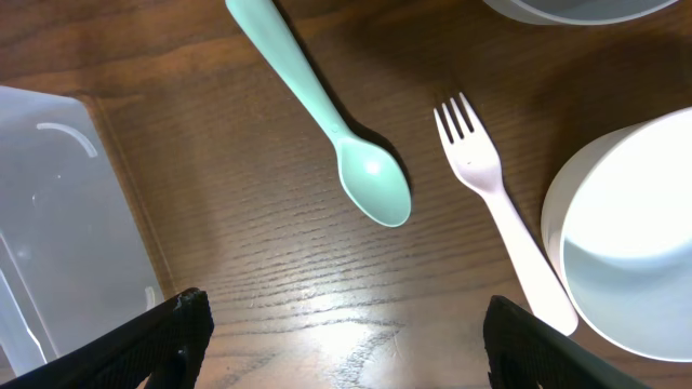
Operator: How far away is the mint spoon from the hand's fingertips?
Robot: The Euclidean distance from the gripper fingertips to the mint spoon is 11.4 cm.
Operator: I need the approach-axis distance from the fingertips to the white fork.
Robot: Depth-wise, along the approach, the white fork lies in front of the fingers by 11.7 cm.
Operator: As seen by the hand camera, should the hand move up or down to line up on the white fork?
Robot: In the gripper's camera frame, the direction toward the white fork is up.
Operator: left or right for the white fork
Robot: Horizontally, the white fork is offset from the gripper to the right.
